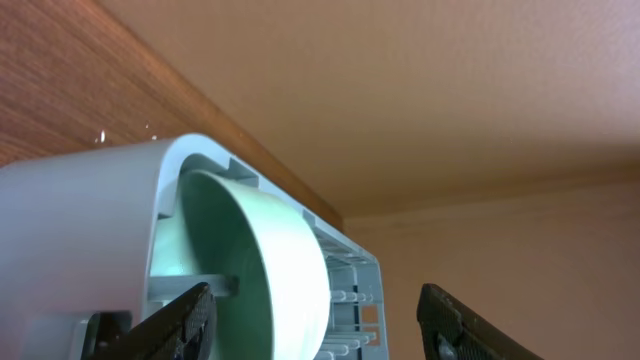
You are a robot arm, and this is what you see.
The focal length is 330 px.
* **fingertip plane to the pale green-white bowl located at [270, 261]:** 0.8 inches
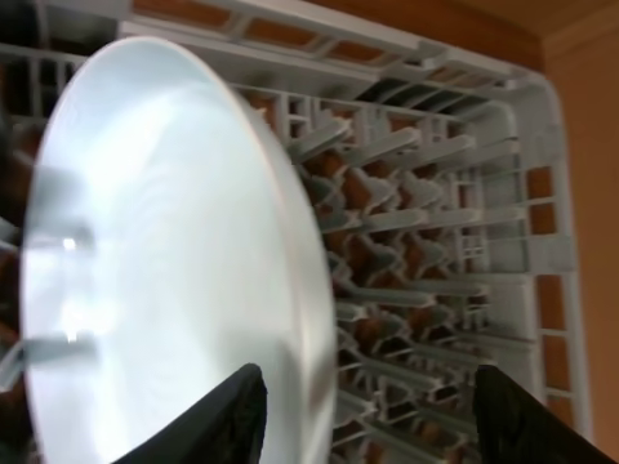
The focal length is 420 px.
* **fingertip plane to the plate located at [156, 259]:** 3.0 inches
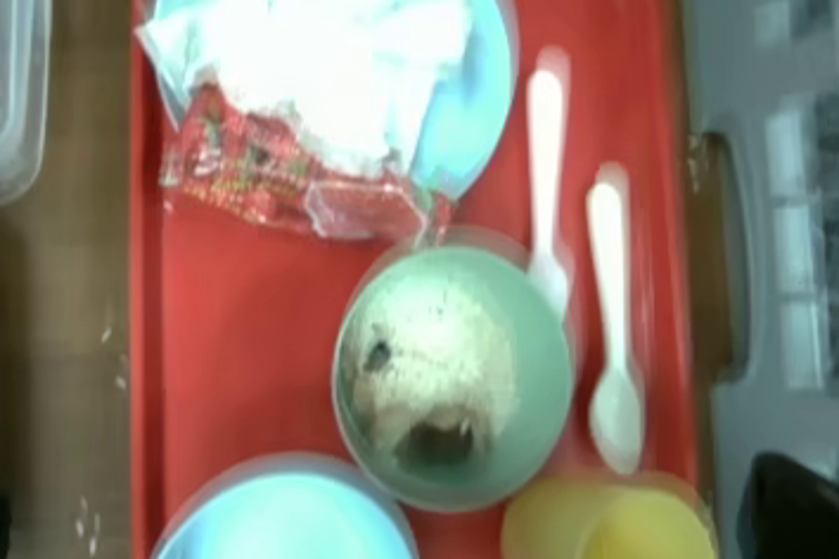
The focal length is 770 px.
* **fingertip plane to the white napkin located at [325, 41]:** 12.6 inches
